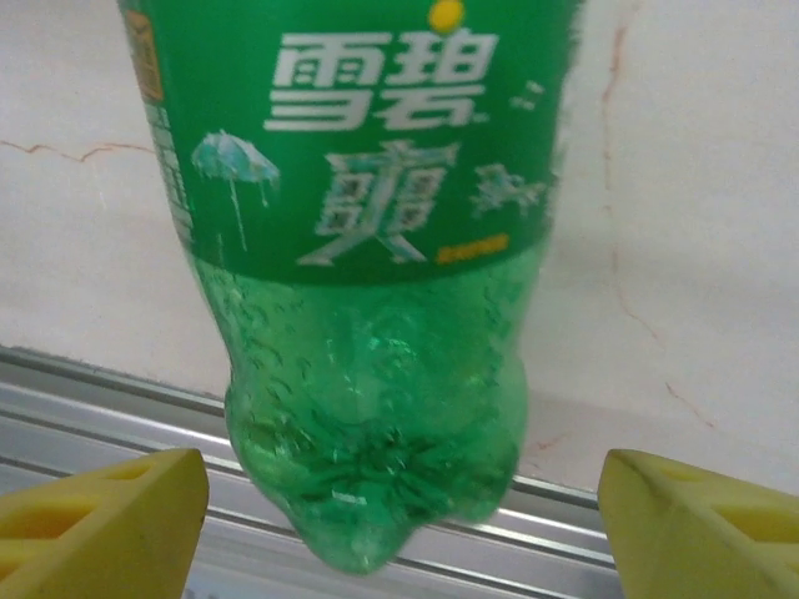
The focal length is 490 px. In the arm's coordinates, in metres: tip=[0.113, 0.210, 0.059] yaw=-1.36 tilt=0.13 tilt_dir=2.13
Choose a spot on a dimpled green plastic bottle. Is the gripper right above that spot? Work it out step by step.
Dimpled green plastic bottle: pixel (375, 312)
Where the gripper would land: (404, 474)
Gap right in the image ~ -0.002 m
Gap up in the image ~ 0.043 m
Image right, in the arm's axes = (cos(yaw), sin(yaw)) = (cos(-1.36), sin(-1.36)) = (0.209, -0.978)
Image up, in the arm's axes = (-sin(yaw), cos(yaw)) = (0.978, 0.209)
Move = gap right * image right + gap up * image up = -0.002 * (0.209, -0.978) + 0.043 * (0.978, 0.209) = (0.042, 0.011) m
New position = tip + move = (0.113, 0.210) + (0.042, 0.011) = (0.155, 0.221) m
Length of the move = sqrt(0.042**2 + 0.011**2) = 0.043 m
Lined up (within 0.02 m)? 0.043 >= 0.02, so no
